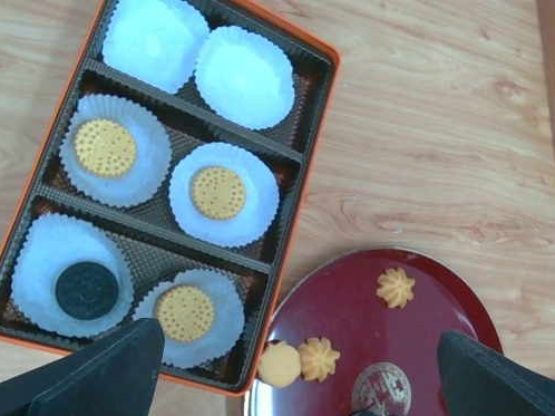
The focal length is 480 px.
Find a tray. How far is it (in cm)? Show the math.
Location: (152, 259)
Opposite edges: (41, 147), (296, 215)
Size in the image = √((296 - 41)² + (215 - 147)²) = 264 px
Actual size ≈ 20.1 cm
Depth = focal length · actual size / size in the image = 480 · 20.1 / 264 = 36.5 cm
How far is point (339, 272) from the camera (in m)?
0.48
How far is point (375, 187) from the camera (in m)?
0.51
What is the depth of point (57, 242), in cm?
36.7
